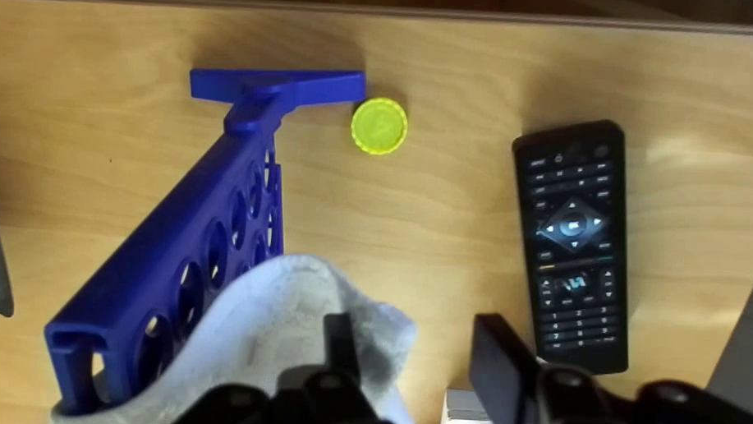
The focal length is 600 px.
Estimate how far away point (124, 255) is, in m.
0.16
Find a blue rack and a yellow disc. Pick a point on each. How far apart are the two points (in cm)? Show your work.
Blue rack: pixel (209, 232), depth ≈ 20.5 cm
Yellow disc: pixel (378, 122), depth ≈ 34.6 cm
Gap in the image plane ≈ 10.5 cm
Depth gap = 34.6 − 20.5 = 14.1 cm
Straight-line distance = √(gap in the image plane² + depth gap²) = √(10.5² + 14.1²) = 17.6 cm
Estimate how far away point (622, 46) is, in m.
0.31
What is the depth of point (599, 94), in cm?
32.6
